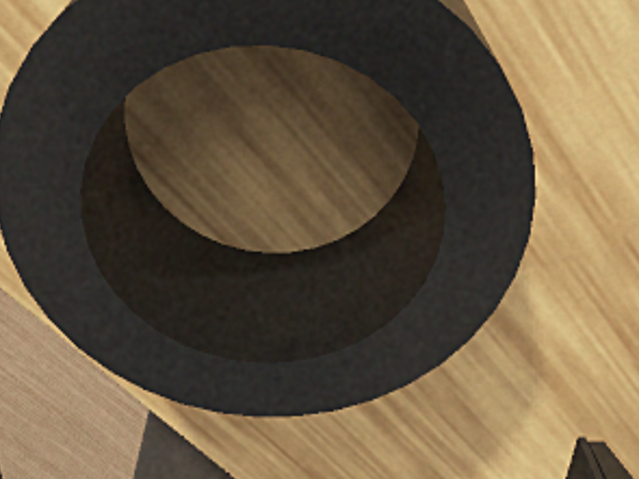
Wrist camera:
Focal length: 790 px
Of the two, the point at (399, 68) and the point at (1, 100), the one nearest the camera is the point at (399, 68).
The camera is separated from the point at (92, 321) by 17.9cm.
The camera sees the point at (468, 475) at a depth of 27.7cm.
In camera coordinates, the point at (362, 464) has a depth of 27.4cm.
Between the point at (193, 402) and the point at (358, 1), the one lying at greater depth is the point at (193, 402).
